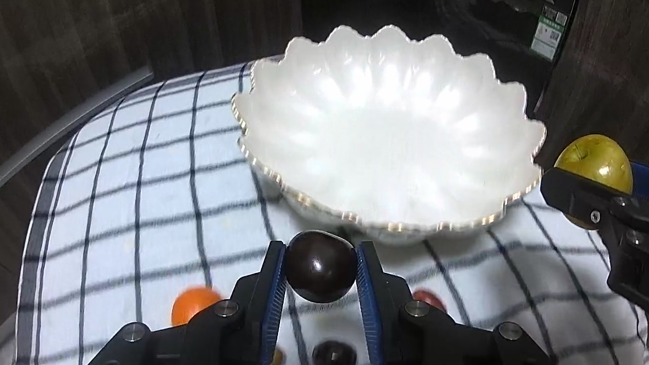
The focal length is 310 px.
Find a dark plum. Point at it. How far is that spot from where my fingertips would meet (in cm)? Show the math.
Where the fingertips would meet: at (319, 252), depth ≈ 13.1 cm
Dark plum: at (321, 265), depth ≈ 10.9 cm
Ahead = object depth - fingertip depth = 10.9 - 13.1 = -2.2 cm
Right of the fingertips ≈ 0.1 cm
Down from the fingertips ≈ -0.1 cm
Total distance = sqrt(ahead^2 + right^2 + down^2) = sqrt((-2.2)^2 + 0.1^2 + (-0.1)^2) = 2.2 cm
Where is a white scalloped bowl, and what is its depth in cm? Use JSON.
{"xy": [456, 109], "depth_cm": 33.1}
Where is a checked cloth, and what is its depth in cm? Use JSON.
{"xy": [120, 181], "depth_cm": 28.6}
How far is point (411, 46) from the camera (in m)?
0.353
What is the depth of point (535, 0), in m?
0.340
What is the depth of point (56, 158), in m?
0.305
